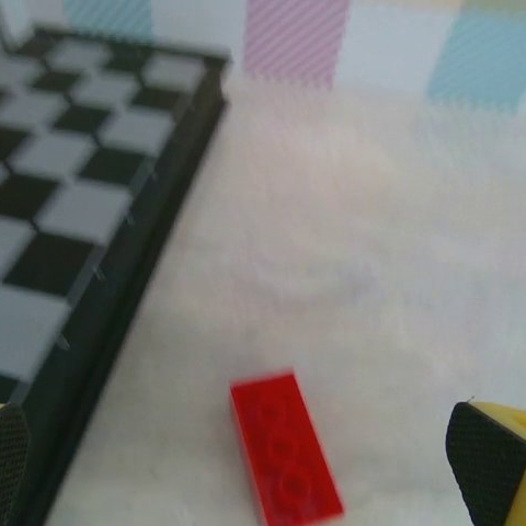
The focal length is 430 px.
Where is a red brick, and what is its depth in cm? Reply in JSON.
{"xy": [285, 447], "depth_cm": 18.5}
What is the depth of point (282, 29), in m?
0.38
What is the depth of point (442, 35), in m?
0.36
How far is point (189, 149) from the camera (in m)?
0.30
